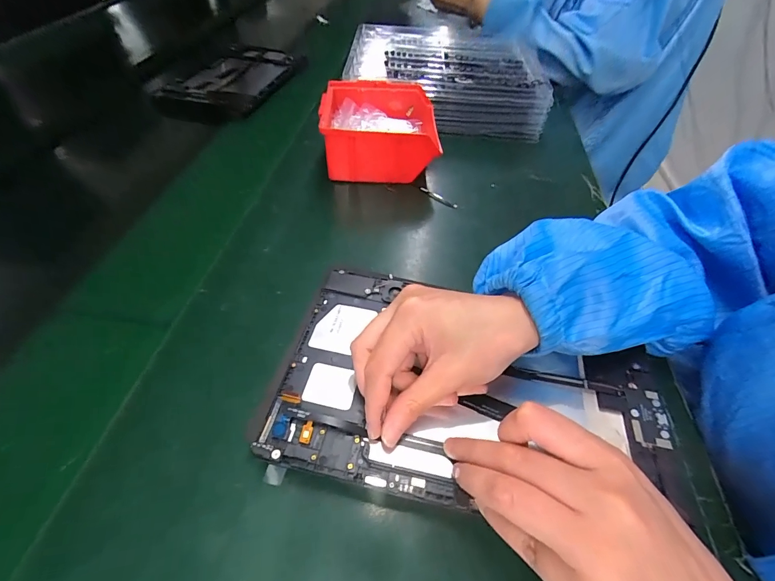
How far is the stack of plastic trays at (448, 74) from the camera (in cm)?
56.3
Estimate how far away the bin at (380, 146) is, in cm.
45.1
